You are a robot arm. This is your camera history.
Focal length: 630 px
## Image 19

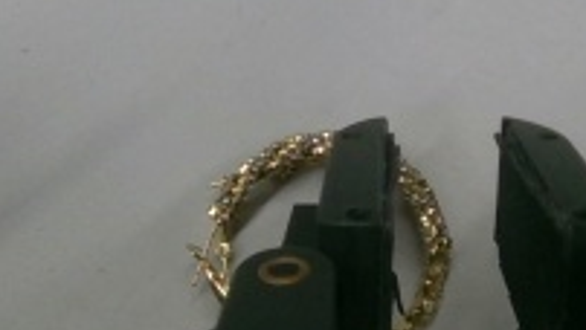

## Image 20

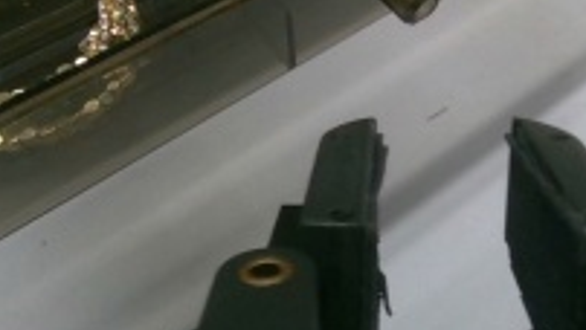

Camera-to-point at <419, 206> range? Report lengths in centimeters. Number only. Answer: 19
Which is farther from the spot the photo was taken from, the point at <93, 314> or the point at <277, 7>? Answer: point at <93, 314>
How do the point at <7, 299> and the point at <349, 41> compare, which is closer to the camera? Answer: point at <7, 299>
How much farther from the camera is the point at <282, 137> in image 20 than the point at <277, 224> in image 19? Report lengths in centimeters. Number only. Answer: 8
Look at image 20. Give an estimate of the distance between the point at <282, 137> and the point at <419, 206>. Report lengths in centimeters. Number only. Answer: 5
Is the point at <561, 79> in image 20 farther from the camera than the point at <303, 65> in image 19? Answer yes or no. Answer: yes
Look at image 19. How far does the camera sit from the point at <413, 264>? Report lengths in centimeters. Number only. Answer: 12
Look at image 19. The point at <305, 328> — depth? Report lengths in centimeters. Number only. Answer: 6
